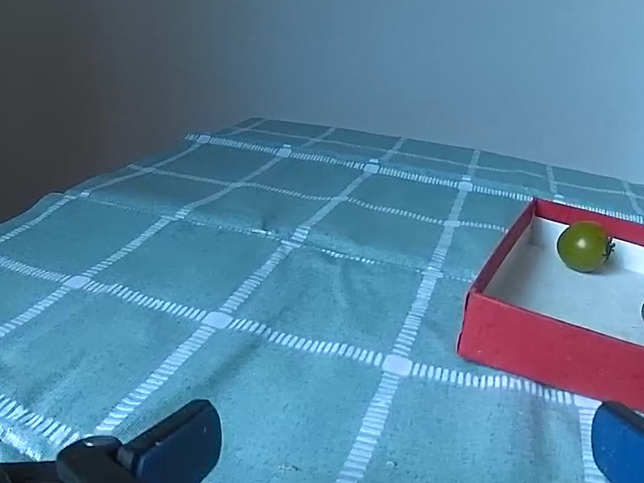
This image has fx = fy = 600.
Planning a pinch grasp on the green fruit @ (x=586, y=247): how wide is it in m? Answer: about 0.035 m
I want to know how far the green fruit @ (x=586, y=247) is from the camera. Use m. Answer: about 0.381 m
